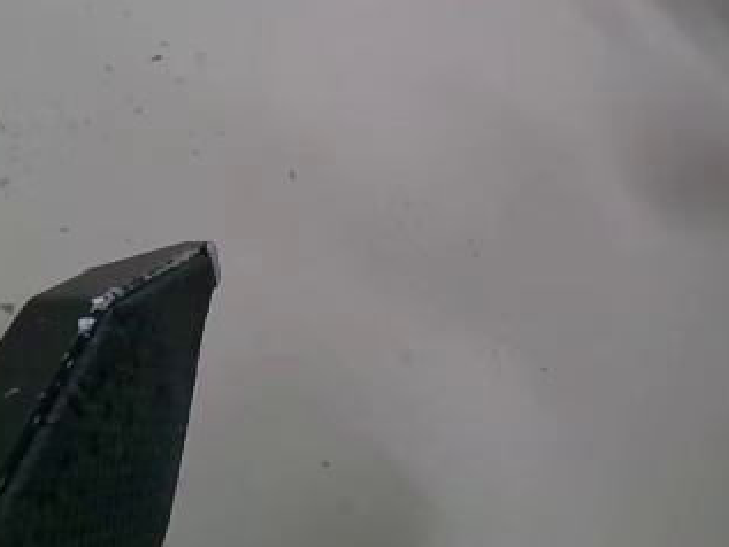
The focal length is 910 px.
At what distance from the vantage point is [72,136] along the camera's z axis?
12.0 centimetres

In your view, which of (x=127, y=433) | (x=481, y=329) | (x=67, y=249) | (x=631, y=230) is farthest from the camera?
(x=631, y=230)

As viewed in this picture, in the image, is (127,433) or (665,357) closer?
(127,433)

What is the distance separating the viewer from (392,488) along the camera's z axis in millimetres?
123

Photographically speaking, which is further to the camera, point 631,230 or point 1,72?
point 631,230

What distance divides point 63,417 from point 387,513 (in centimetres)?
6.2

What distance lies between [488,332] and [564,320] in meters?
0.02

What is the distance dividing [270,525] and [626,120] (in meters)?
0.11

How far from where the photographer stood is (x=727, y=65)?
0.680 ft

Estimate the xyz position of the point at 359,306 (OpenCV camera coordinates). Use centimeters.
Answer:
(0.0, 0.5, 13.1)

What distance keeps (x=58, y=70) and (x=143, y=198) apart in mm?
21

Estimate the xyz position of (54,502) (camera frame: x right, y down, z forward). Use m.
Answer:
(-0.022, 0.016, 0.067)

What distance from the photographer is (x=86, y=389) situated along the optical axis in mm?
71

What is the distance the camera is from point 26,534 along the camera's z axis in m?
0.06

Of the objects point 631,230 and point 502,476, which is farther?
point 631,230

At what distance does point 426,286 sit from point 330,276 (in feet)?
0.05

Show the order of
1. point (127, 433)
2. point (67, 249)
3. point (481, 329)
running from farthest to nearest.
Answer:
point (481, 329) → point (67, 249) → point (127, 433)

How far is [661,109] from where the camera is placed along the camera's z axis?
186mm

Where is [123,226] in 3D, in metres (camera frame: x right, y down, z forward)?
(-0.031, -0.006, 0.119)

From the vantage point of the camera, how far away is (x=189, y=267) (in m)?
0.09

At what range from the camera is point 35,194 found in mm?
115

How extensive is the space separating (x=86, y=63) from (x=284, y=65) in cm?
3.0

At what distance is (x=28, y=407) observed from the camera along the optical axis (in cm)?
6.7
